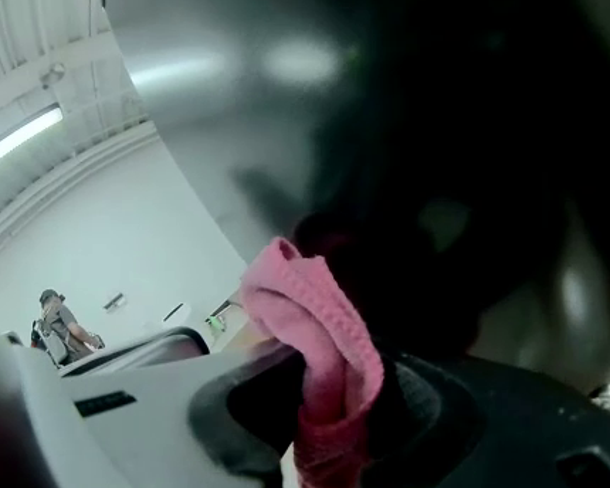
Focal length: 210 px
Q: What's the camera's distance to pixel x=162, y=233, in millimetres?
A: about 2667 millimetres
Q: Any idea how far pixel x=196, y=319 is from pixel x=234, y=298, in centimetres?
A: about 71.2 centimetres
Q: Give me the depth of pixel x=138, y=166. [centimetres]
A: about 249.0 centimetres
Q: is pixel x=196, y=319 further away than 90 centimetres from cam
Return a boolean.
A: true
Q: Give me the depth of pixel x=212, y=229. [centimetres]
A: about 307.4 centimetres
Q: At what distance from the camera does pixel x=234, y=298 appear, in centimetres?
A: about 296.6 centimetres
